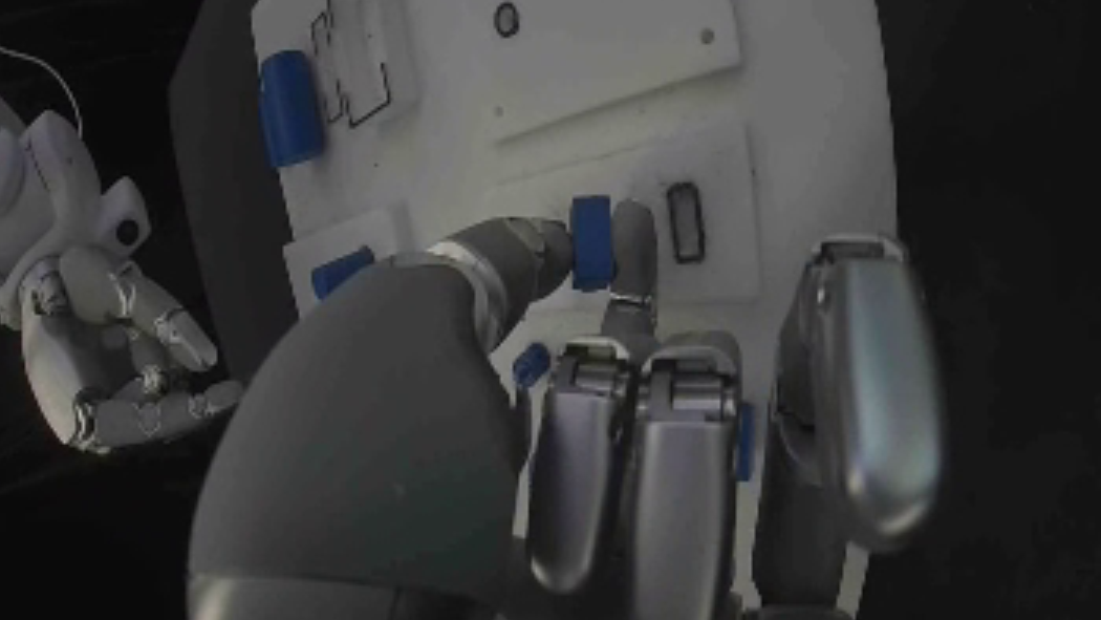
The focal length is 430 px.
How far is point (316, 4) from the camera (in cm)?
24.5
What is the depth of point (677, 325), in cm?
16.5
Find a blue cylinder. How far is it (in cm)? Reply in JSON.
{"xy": [287, 89], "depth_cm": 24.1}
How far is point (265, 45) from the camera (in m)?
0.29
